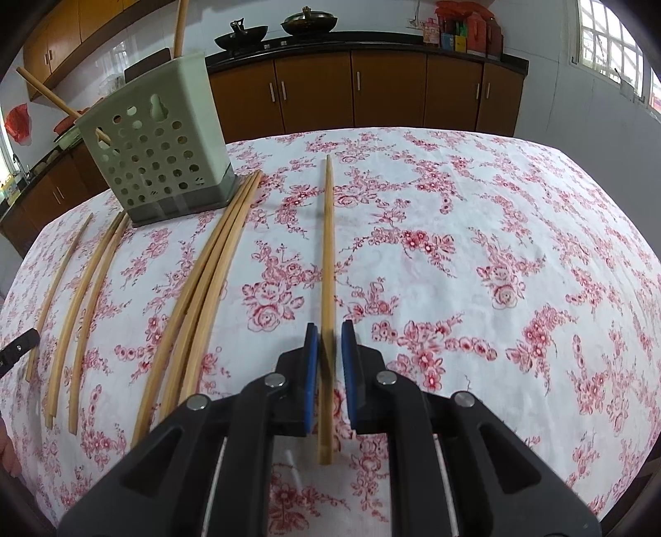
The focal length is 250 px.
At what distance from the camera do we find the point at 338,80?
103.2cm

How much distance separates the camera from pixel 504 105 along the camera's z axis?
1094mm

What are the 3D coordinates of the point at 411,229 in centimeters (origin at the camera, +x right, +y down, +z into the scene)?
(6.1, -3.0, 18.0)

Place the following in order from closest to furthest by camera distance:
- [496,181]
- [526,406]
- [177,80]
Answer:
[526,406]
[177,80]
[496,181]

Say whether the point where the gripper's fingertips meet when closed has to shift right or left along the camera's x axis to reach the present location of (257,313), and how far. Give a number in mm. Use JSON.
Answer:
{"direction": "left", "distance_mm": 43}

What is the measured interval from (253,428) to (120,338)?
15.3 cm

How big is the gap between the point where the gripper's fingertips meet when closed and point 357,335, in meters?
0.014

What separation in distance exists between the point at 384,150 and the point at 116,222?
343 mm

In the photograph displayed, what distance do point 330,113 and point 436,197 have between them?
4.074 feet

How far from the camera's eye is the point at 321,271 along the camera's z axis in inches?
6.32

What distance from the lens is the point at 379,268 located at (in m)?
0.159

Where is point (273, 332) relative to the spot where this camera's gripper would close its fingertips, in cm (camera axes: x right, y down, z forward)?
(-3.2, -0.2, 0.6)

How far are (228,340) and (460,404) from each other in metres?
0.121

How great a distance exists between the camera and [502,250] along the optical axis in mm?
160

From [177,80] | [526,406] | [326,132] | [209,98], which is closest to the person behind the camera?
[526,406]

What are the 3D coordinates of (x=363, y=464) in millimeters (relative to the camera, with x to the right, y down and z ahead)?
(15, 87, 88)

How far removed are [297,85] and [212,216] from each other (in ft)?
3.958

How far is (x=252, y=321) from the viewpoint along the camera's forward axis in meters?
0.140

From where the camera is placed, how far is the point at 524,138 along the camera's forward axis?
1170mm

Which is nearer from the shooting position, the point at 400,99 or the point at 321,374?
the point at 321,374

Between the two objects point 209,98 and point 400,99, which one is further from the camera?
point 400,99

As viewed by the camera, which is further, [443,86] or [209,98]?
[443,86]

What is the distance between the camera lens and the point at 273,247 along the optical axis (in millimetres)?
177

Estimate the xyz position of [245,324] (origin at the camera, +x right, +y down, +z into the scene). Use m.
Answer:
(-0.048, 0.032, 0.139)

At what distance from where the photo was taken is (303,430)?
6.5cm

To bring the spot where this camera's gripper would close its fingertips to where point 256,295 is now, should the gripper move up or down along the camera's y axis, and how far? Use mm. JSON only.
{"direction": "up", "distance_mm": 21}

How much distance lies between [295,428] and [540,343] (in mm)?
147
